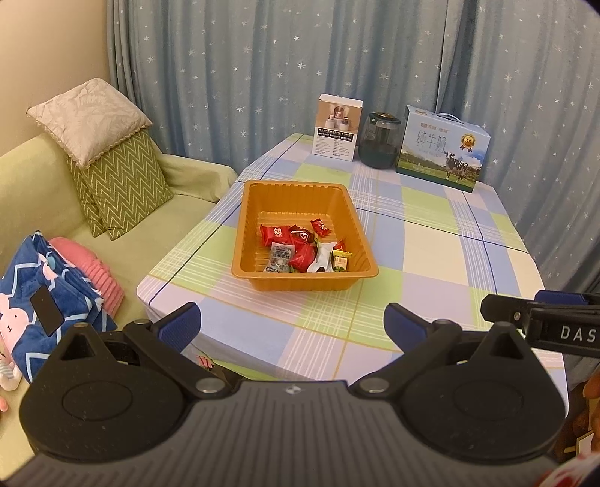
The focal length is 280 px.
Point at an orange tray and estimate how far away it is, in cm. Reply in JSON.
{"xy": [272, 203], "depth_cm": 59.8}
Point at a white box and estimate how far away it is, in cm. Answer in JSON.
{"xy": [338, 114], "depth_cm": 77.8}
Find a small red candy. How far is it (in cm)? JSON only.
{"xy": [319, 227], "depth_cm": 55.4}
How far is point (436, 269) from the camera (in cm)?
50.4
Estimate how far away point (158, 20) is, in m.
0.907
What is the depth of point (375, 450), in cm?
4.0
